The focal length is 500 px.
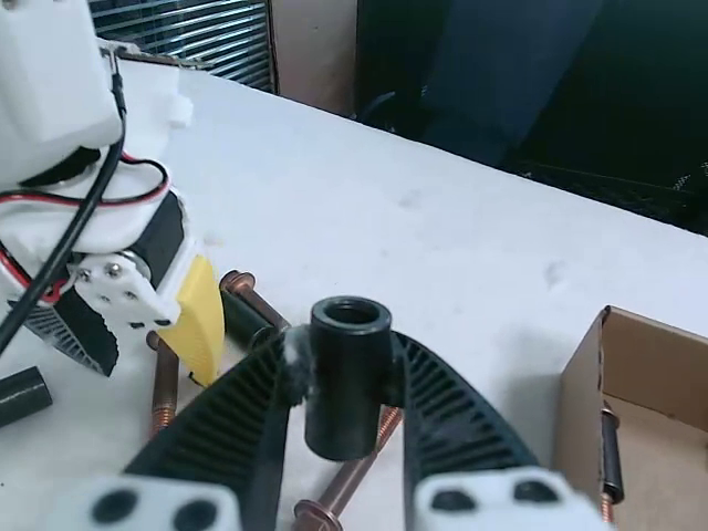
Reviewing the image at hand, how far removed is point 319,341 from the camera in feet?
0.390

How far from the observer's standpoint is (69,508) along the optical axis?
0.227 ft

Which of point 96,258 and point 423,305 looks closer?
point 96,258

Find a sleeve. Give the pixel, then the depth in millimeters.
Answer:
[351, 387], 120 millimeters

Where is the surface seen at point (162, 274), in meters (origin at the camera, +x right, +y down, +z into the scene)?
(-0.067, 0.003, 0.166)

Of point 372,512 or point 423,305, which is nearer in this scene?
point 372,512

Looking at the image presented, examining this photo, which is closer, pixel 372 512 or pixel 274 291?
pixel 372 512

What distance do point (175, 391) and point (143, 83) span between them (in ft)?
0.397

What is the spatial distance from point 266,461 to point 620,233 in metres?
0.352

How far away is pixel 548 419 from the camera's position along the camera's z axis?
0.235m

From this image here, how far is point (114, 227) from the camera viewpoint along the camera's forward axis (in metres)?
0.148

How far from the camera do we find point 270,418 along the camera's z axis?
0.321ft

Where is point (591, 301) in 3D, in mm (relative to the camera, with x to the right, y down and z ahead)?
(138, 22, 305)

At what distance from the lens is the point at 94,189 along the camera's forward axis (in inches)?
5.59

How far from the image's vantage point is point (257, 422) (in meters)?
0.094

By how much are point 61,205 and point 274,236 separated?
0.550 ft

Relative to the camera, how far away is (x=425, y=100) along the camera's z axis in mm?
493

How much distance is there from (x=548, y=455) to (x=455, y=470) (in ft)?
0.529
